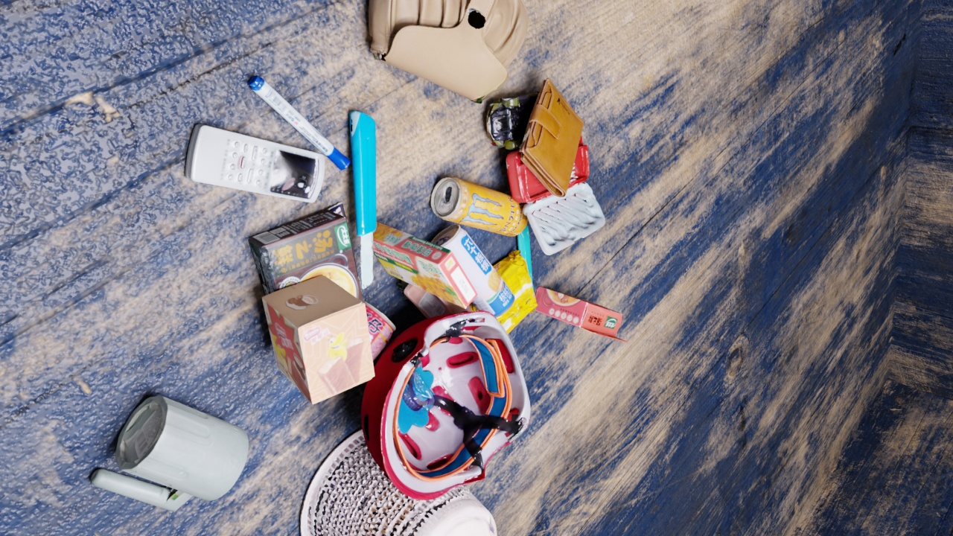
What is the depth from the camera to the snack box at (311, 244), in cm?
79.4
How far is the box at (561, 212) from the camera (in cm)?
101.3
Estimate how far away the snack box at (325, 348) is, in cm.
73.7
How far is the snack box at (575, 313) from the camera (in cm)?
112.1
